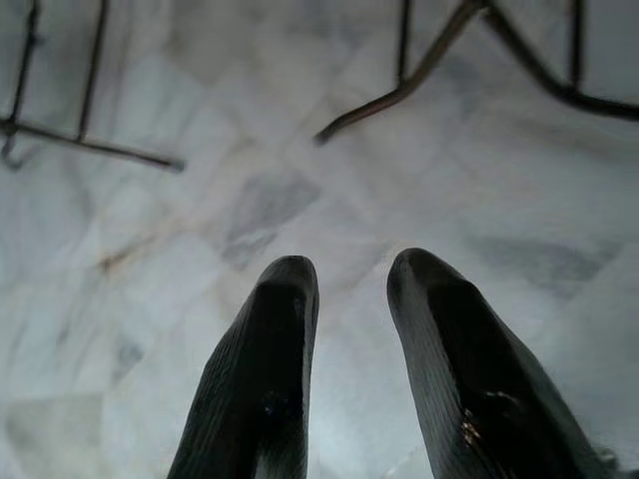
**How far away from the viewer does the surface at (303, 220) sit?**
85.4 centimetres

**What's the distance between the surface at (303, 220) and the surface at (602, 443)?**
62.6 centimetres

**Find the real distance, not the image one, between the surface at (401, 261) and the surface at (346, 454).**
73.8 centimetres

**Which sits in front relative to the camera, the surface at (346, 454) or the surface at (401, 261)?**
The surface at (401, 261)

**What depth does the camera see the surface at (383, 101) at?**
72.4 centimetres

